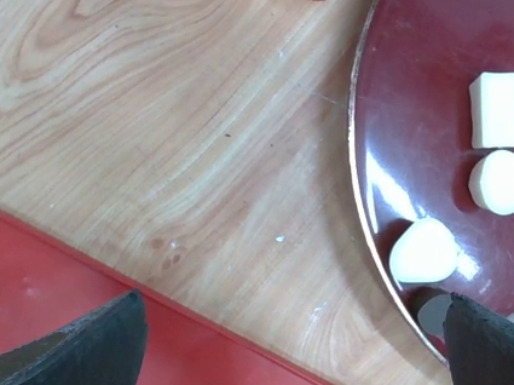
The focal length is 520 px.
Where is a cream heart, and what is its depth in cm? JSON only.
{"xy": [423, 254], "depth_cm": 24.7}
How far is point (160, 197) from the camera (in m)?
0.245
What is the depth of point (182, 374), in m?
0.250
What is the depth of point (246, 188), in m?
0.253
